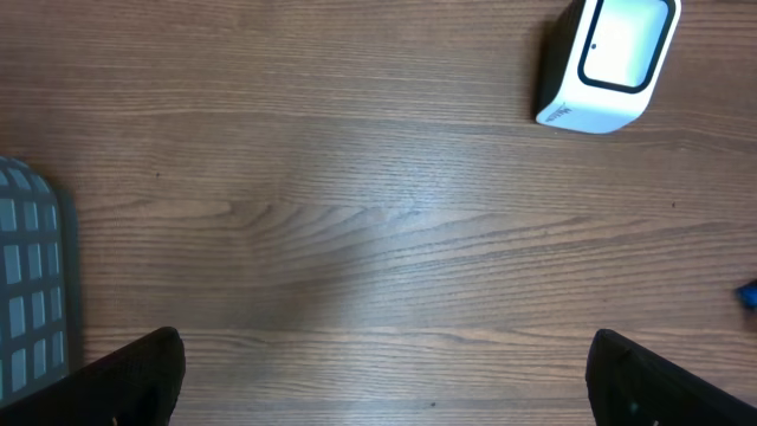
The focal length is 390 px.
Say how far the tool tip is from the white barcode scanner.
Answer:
roughly 37.2 cm
